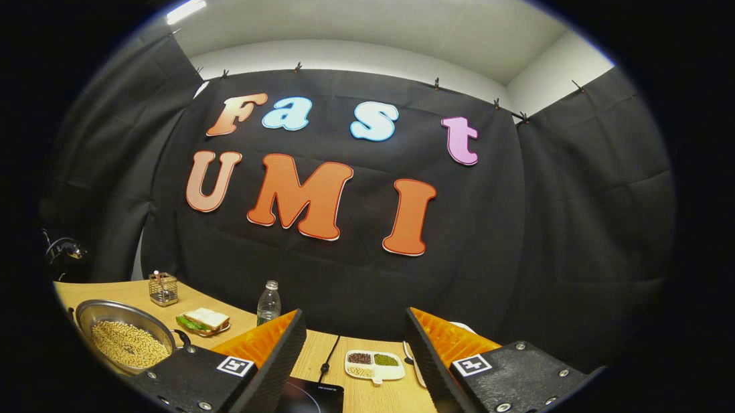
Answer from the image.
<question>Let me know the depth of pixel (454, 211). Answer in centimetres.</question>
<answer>79.6 centimetres</answer>
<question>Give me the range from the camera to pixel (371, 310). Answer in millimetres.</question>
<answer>713 millimetres</answer>
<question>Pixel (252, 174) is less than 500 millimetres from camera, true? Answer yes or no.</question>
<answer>no</answer>
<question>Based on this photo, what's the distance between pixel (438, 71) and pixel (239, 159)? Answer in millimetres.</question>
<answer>2461 millimetres</answer>
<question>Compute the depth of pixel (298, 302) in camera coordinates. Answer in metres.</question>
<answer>0.702 metres</answer>
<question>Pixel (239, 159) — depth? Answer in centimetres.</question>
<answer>75.9 centimetres</answer>
